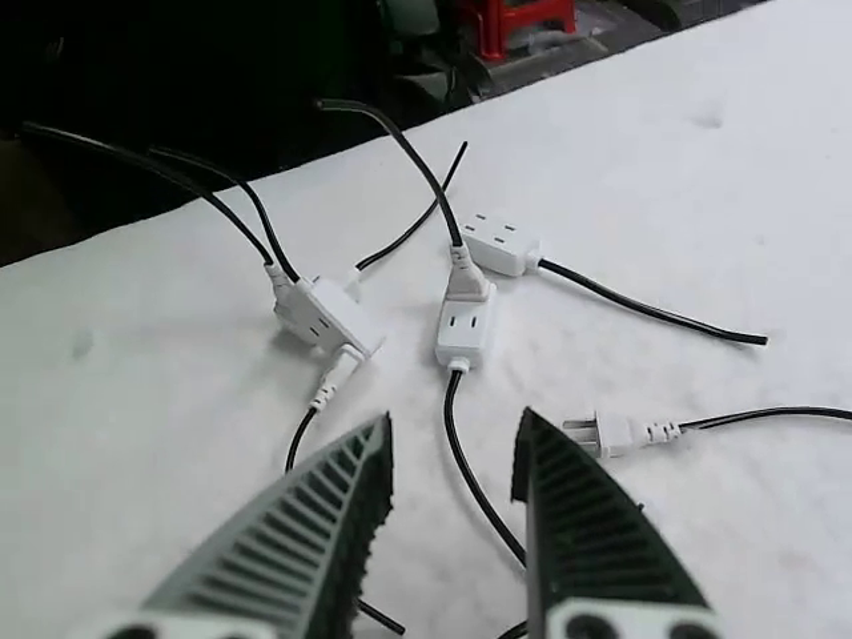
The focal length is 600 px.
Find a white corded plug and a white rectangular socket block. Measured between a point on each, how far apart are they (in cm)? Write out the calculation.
White corded plug: pixel (607, 435), depth ≈ 28.4 cm
White rectangular socket block: pixel (503, 249), depth ≈ 36.2 cm
Offset across the image ≈ 10.5 cm
Depth offset = 36.2 - 28.4 = 7.8 cm
Total distance = sqrt(offset across the image^2 + depth offset^2) = sqrt(10.5^2 + 7.8^2) = 13.1 cm
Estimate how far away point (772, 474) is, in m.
0.27
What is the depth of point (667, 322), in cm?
33.3
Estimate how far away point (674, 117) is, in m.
0.45
